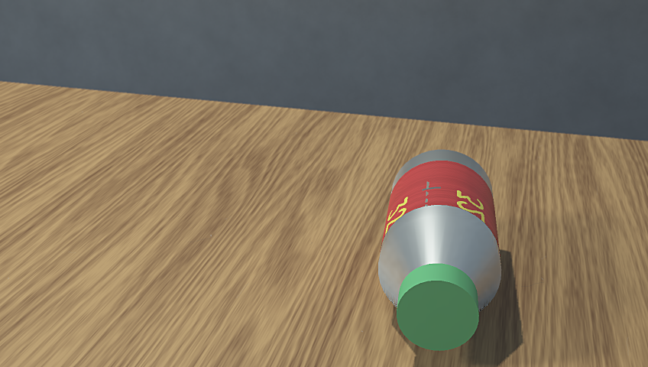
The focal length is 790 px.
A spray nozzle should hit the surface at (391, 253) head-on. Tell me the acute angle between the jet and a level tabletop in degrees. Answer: 23 deg
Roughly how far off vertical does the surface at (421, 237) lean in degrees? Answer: 54 deg
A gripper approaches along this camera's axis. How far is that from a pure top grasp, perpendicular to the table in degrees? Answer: 67 deg
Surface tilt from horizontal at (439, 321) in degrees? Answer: 90 deg
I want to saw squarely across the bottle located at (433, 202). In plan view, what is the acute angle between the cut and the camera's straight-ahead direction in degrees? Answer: 81 deg
